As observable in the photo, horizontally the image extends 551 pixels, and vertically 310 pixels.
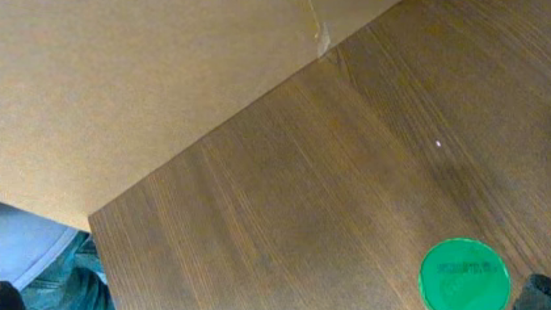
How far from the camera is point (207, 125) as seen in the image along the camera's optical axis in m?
0.553

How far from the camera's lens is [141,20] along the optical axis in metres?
0.398

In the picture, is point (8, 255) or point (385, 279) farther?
point (8, 255)

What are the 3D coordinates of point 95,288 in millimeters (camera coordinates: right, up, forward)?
(-330, -245, 797)

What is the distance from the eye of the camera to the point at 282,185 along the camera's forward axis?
501 mm

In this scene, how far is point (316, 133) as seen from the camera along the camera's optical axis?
516 millimetres

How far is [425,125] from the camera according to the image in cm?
47.2

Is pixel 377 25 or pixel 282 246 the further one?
pixel 377 25

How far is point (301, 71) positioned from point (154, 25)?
215 mm

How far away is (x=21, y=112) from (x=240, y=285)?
0.276m

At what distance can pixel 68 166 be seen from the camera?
0.489 m

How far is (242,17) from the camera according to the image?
452 millimetres

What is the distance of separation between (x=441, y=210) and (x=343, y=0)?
269 mm

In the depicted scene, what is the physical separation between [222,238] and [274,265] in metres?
0.074

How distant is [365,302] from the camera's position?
41.5cm

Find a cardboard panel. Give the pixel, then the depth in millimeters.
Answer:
(112, 36), 396 millimeters

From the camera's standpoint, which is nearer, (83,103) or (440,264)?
(440,264)

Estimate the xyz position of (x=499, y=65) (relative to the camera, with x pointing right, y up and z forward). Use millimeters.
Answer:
(256, 103, 472)
